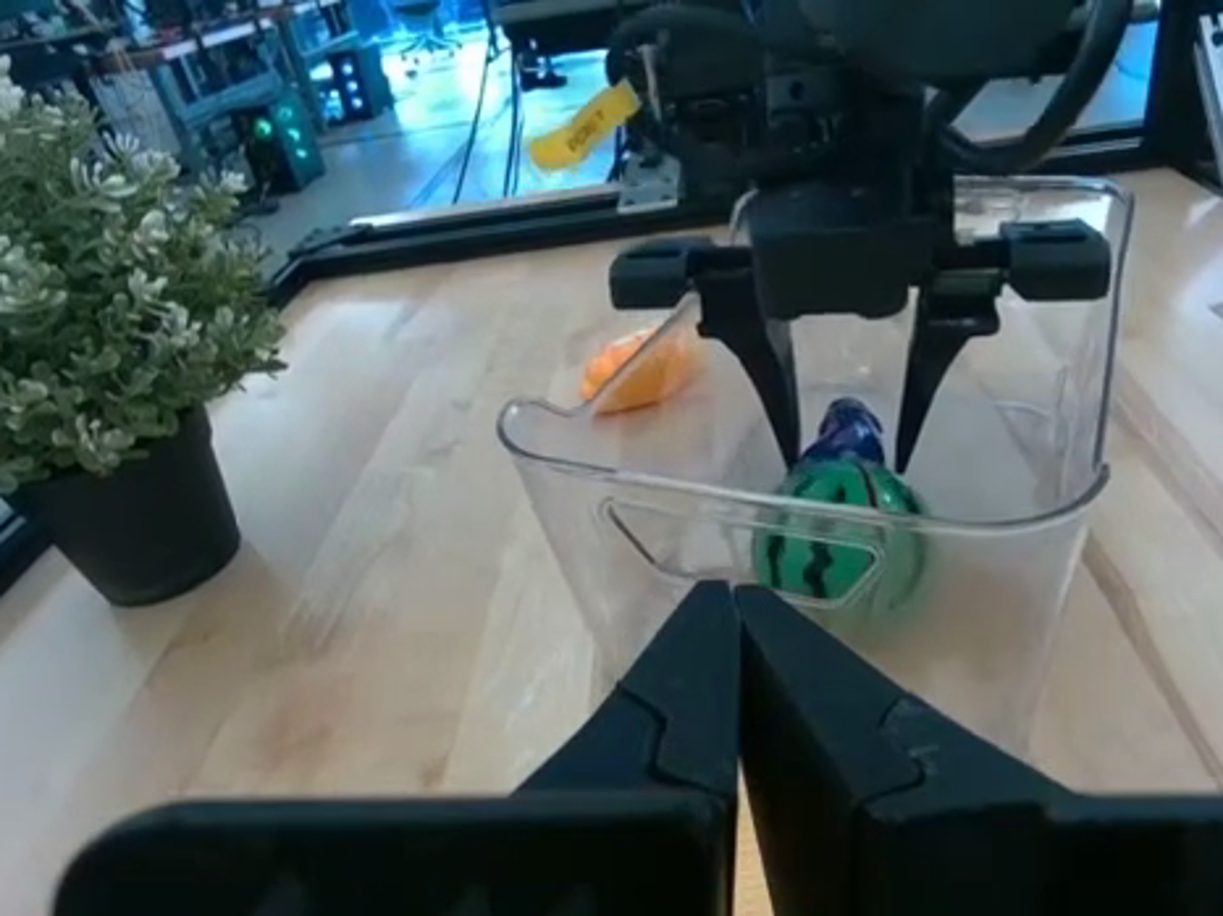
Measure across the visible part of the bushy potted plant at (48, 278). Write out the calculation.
True size ≈ 16.9 cm
Opposite edges: (48, 98), (48, 531)
Size in pixels = 531 − 98 = 433 px
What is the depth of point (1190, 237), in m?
0.551
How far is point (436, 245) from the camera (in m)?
0.746
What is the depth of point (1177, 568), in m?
0.314
